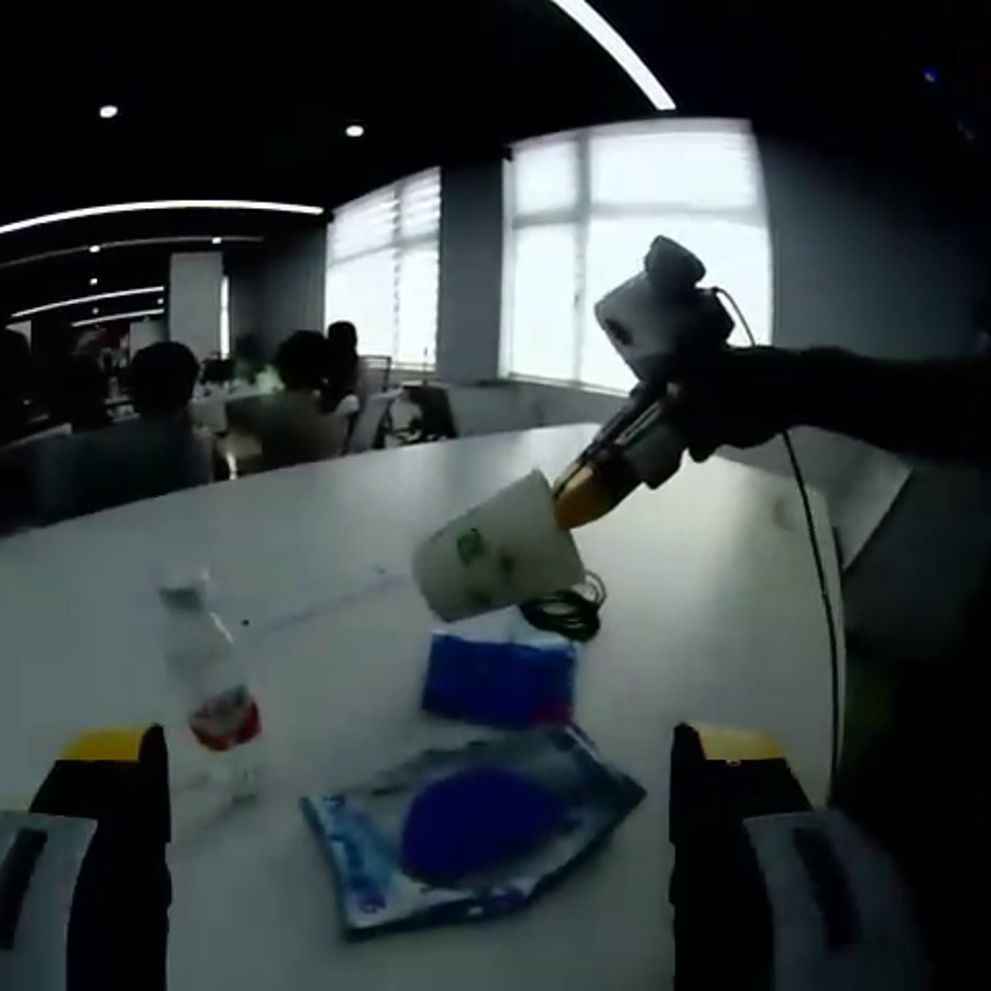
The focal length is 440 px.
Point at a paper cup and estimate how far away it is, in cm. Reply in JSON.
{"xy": [498, 556], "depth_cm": 22.5}
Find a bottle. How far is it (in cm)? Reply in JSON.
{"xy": [205, 665], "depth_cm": 21.4}
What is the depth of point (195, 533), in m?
0.667
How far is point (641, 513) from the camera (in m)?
0.732
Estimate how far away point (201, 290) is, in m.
4.162
